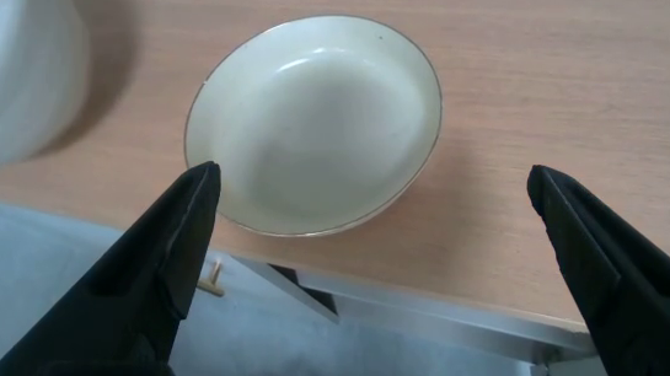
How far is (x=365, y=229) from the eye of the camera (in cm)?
21.7

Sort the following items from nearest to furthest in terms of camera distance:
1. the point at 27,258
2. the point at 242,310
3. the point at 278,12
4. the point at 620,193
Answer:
1. the point at 620,193
2. the point at 278,12
3. the point at 27,258
4. the point at 242,310

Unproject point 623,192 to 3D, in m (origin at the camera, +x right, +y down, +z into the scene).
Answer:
(0.142, 0.002, 0.193)

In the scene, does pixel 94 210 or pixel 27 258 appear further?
pixel 27 258

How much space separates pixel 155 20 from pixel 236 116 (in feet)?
0.444

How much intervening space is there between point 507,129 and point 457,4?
98 mm

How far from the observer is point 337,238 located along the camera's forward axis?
8.62 inches

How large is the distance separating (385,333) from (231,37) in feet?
2.515

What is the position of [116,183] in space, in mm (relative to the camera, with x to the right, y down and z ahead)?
(-140, -3, 262)

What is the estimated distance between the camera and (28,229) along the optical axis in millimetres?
638

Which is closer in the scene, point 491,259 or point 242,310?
point 491,259

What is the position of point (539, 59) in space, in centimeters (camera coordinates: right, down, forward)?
(12.0, -7.6, 23.2)

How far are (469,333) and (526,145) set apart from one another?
649 millimetres

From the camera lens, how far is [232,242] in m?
0.228

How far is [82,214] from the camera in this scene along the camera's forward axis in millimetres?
259

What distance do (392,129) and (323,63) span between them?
65mm

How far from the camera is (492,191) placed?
8.23 inches

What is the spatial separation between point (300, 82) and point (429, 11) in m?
0.098

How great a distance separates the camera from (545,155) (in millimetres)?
210

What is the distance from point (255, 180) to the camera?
0.237 meters

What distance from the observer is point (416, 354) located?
0.864m

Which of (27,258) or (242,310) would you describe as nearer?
(27,258)

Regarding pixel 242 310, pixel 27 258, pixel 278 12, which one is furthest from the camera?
pixel 242 310
